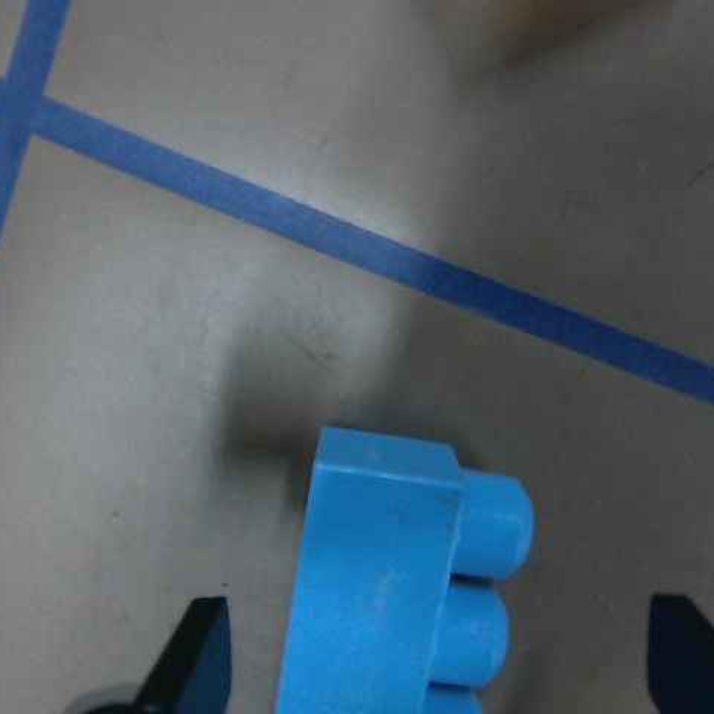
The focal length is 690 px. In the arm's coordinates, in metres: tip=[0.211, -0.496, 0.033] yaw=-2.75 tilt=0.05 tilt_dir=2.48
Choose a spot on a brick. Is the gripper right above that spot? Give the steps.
Brick: at (387, 580)
Going straight down, the gripper lands at: (440, 586)
Gap right in the image ≈ -0.012 m
Gap up in the image ≈ 0.002 m
Image right, in the arm's axes = (cos(yaw), sin(yaw)) = (cos(-2.75), sin(-2.75)) = (-0.924, -0.382)
Image up, in the arm's axes = (-sin(yaw), cos(yaw)) = (0.382, -0.924)
Move = gap right × image right + gap up × image up = -0.012 × (-0.924, -0.382) + 0.002 × (0.382, -0.924) = (0.012, 0.003) m
New position = tip + move = (0.211, -0.496) + (0.012, 0.003) = (0.223, -0.493) m
Length of the move = √(0.012² + 0.003²) = 0.012 m
Lined up (within 0.02 m)? 0.012 < 0.02, so yes
